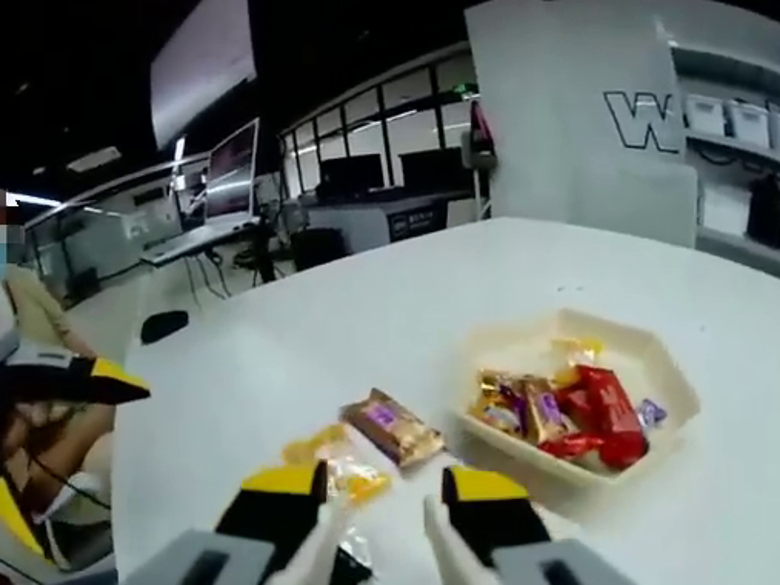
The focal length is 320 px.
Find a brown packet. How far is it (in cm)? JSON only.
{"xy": [393, 427], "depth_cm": 21.7}
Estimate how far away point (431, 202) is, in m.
2.29
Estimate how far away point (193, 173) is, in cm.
487.6
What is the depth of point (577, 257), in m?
0.57
